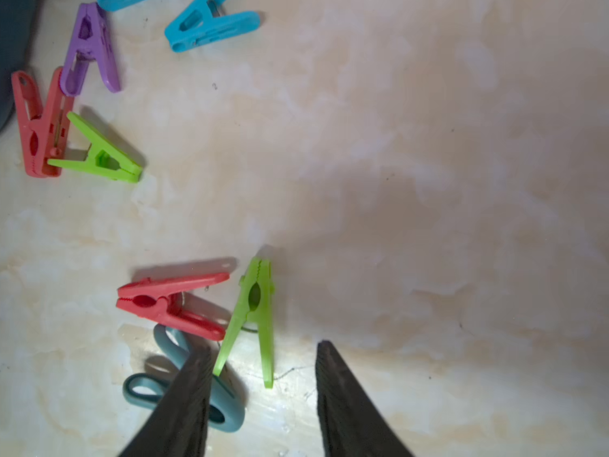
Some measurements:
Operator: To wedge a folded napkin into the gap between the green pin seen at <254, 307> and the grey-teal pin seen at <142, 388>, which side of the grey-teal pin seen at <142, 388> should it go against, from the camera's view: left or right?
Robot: right
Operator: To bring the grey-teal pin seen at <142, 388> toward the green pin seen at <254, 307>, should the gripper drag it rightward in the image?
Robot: yes
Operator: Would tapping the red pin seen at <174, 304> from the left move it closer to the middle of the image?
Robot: yes
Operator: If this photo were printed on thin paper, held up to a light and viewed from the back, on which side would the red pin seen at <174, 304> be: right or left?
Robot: right
